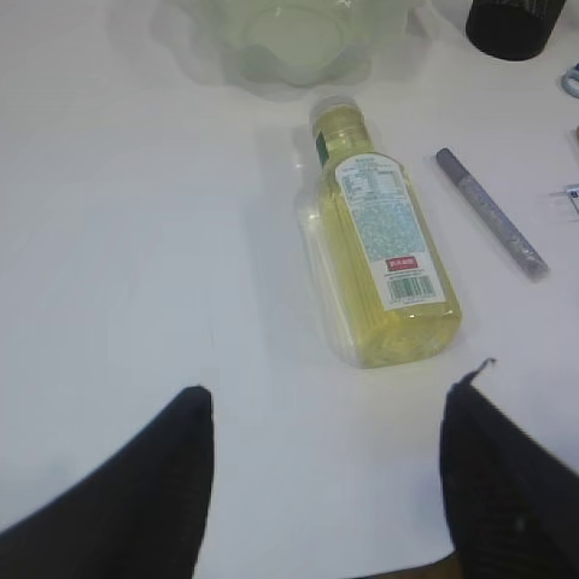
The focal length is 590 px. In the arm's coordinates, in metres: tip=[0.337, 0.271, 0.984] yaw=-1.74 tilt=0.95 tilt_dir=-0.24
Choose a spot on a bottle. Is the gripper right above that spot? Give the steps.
Bottle: pixel (379, 247)
Going straight down, the gripper lands at: (276, 568)
Error right in the image ≈ 0.050 m
Error up in the image ≈ 0.165 m
Image right, in the arm's axes = (cos(yaw), sin(yaw)) = (cos(-1.74), sin(-1.74)) = (-0.168, -0.986)
Image up, in the arm's axes = (-sin(yaw), cos(yaw)) = (0.986, -0.168)
Move = error right * image right + error up * image up = 0.050 * (-0.168, -0.986) + 0.165 * (0.986, -0.168) = (0.154, -0.077) m
Target = tip + move = (0.337, 0.271) + (0.154, -0.077) = (0.491, 0.194) m
Distance to move = sqrt(0.154^2 + (-0.077)^2) = 0.172 m
Lined up (within 0.02 m)? 0.172 >= 0.02, so no
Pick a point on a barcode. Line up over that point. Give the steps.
Barcode: pixel (411, 288)
Going straight down, the gripper lands at: (276, 568)
Error right in the image ≈ 0.068 m
Error up in the image ≈ 0.136 m
Image right, in the arm's axes = (cos(yaw), sin(yaw)) = (cos(-1.74), sin(-1.74)) = (-0.168, -0.986)
Image up, in the arm's axes = (-sin(yaw), cos(yaw)) = (0.986, -0.168)
Move = error right * image right + error up * image up = 0.068 * (-0.168, -0.986) + 0.136 * (0.986, -0.168) = (0.123, -0.090) m
Target = tip + move = (0.337, 0.271) + (0.123, -0.090) = (0.460, 0.181) m
Distance to move = sqrt(0.123^2 + (-0.090)^2) = 0.152 m
Already lined up (within 0.02 m)? 0.152 >= 0.02, so no
